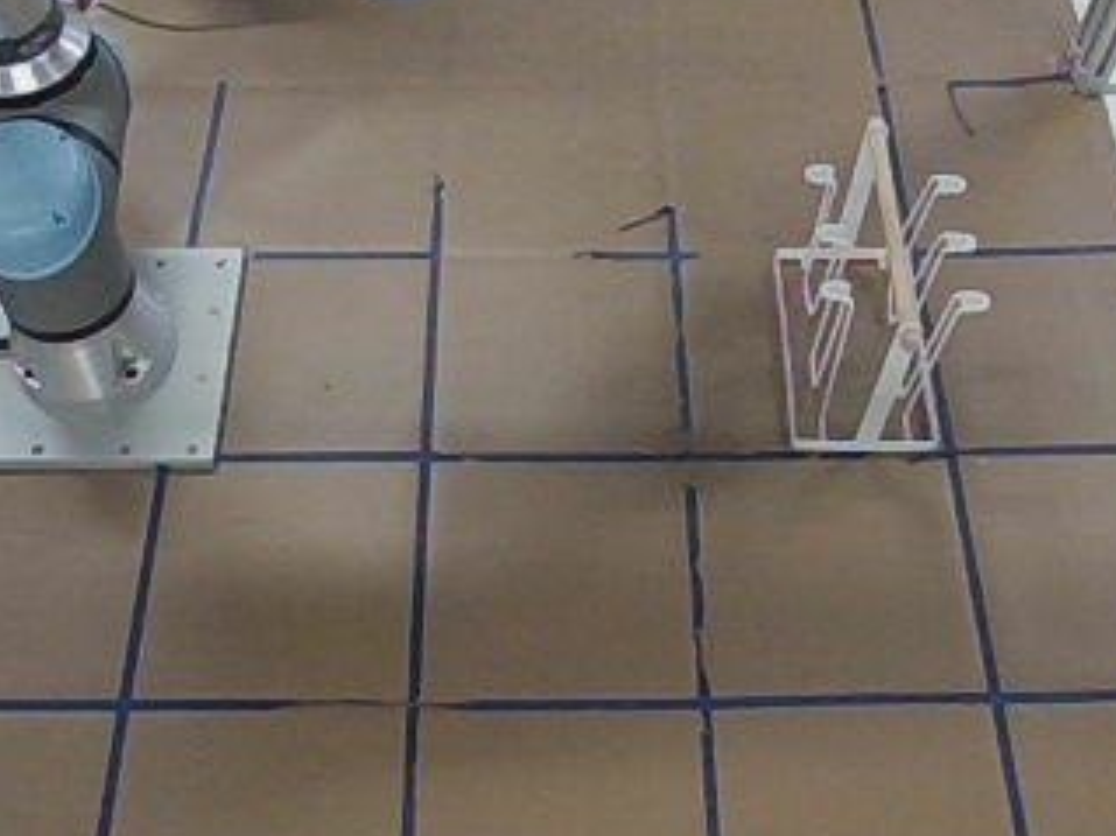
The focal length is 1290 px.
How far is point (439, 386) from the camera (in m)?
1.219
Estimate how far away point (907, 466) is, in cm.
116.8
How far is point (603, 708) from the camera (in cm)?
105.8
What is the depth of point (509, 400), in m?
1.214
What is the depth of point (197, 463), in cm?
117.3
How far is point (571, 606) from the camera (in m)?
1.109
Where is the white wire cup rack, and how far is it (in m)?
(862, 344), 1.228 m
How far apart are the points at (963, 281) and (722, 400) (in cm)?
28.3
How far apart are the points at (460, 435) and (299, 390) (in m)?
0.164
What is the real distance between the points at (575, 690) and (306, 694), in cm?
22.3
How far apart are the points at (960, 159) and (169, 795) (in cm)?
100.2
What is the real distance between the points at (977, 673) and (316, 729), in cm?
54.7
